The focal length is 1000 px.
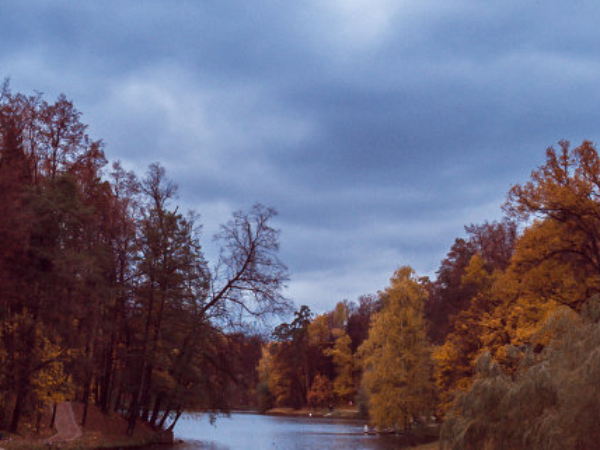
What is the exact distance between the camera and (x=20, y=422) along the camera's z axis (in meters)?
52.6

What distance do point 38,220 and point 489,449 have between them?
952 inches

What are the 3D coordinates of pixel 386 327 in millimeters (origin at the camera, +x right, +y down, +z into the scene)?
(5665, 7124, 71147)

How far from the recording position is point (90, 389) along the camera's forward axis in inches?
2436

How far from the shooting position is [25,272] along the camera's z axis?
45.4m

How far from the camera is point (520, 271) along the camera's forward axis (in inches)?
1745

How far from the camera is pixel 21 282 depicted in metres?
44.3

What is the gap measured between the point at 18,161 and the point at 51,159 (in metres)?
5.38

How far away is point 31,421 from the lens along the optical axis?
175ft

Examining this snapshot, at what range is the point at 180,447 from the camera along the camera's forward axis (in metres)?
60.3

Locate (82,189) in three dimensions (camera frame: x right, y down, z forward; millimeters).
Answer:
(-11967, -1985, 54399)

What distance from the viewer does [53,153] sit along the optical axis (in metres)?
53.8

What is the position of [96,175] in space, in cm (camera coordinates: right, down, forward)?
(-1172, -287, 5709)

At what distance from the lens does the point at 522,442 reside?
27.4 m
